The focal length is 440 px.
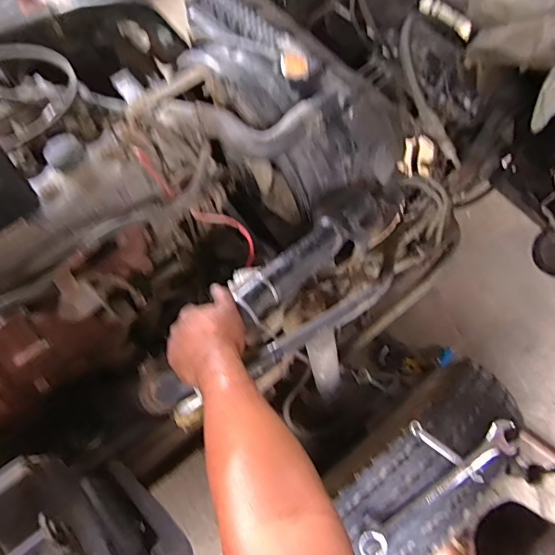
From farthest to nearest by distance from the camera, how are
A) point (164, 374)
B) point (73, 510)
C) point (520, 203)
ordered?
point (520, 203) > point (164, 374) > point (73, 510)

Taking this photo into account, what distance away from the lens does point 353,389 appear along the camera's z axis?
4.597 feet

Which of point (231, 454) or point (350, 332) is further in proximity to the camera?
point (350, 332)

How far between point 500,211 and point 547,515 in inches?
39.99

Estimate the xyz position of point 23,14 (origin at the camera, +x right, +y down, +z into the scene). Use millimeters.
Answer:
(-618, -640, 1088)

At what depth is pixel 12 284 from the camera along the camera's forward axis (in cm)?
63.5

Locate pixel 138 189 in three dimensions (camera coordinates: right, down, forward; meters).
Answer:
(-0.226, -0.143, 0.717)

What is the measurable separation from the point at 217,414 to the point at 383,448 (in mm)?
341

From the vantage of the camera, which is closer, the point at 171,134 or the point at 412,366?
the point at 171,134

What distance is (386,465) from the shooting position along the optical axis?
2.136 ft

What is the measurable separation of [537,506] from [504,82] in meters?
1.162

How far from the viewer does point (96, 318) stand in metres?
0.657

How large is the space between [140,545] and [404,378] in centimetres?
99.4

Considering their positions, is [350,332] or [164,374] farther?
[350,332]

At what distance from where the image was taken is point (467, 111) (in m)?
1.301

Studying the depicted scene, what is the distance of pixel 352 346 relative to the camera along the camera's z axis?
1399 mm

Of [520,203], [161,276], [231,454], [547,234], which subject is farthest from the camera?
[520,203]

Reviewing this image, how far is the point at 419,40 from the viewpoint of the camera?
3.893ft

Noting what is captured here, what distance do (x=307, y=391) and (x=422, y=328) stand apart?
22.09 inches

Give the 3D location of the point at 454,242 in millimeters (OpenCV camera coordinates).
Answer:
(529, -106, 1300)

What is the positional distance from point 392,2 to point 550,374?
4.006ft

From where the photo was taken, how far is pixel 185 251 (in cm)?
86.4

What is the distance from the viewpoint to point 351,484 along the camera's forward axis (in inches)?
25.58
